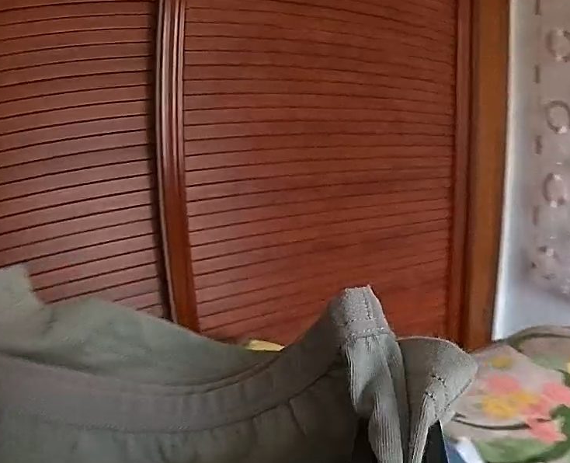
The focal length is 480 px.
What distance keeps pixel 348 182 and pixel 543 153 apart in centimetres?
105.6

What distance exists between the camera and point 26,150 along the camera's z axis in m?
0.726

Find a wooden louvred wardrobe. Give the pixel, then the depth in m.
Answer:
(168,94), 0.844 m

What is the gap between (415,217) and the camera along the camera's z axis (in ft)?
3.989

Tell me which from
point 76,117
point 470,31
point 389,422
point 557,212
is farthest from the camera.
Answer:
point 557,212

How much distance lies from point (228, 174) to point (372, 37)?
47.0cm

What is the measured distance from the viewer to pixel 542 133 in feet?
5.500

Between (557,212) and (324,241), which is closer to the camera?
(324,241)

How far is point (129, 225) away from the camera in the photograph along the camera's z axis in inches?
33.26

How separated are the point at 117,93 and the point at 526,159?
1.566 meters

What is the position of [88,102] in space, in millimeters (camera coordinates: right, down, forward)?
(-345, -229, 774)

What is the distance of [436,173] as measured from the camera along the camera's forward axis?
4.050 ft

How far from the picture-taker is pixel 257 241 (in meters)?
0.990

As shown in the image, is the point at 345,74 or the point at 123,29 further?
the point at 345,74

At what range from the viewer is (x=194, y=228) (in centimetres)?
91.2

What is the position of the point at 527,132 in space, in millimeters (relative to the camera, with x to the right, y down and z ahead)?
(935, -428, 1730)

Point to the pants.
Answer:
[106,428]

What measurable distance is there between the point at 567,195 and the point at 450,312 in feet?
2.494

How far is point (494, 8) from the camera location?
126.2 centimetres

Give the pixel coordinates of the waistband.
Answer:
(361, 315)
